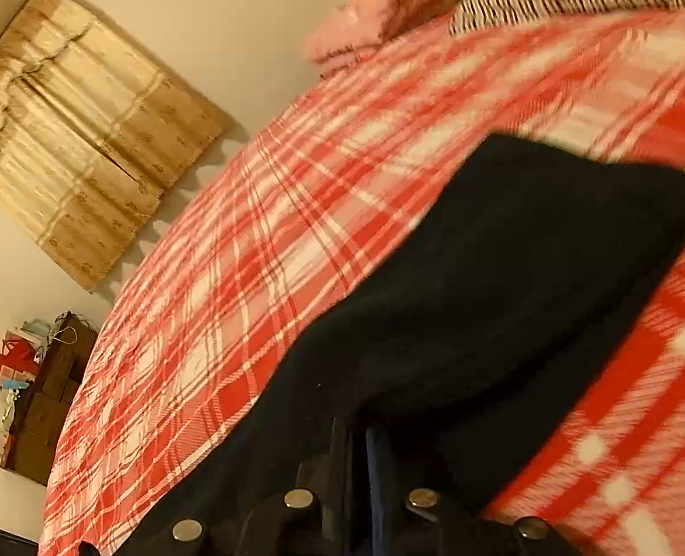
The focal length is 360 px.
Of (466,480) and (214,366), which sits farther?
(214,366)

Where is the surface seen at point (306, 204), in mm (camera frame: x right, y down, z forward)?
(-42, -87, 418)

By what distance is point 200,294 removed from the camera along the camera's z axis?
49.3 centimetres

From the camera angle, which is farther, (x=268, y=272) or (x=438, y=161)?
(x=268, y=272)

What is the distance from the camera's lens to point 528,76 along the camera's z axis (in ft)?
0.886

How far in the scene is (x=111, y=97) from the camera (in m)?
1.661

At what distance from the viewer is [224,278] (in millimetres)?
459

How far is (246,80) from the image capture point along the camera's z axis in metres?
1.914

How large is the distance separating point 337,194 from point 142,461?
0.366m

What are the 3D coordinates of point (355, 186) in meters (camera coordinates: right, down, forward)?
(0.013, -0.095, 0.361)

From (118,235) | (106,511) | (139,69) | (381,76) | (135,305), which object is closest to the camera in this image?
(106,511)

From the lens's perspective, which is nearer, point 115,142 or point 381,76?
point 381,76

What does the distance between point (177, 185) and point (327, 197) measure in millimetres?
2073

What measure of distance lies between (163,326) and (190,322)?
135 mm

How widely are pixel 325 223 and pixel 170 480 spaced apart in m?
0.282

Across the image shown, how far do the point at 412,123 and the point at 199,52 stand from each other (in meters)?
2.062

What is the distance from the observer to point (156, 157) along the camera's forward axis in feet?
6.344

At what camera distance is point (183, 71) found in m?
1.775

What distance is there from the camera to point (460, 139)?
0.276 m

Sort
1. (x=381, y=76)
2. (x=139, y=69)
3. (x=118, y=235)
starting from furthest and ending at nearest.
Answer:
(x=118, y=235), (x=139, y=69), (x=381, y=76)

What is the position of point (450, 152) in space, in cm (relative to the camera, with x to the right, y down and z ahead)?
(8.6, -10.4, 27.1)

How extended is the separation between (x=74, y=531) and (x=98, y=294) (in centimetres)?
233.1

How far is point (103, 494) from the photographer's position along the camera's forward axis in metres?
0.346
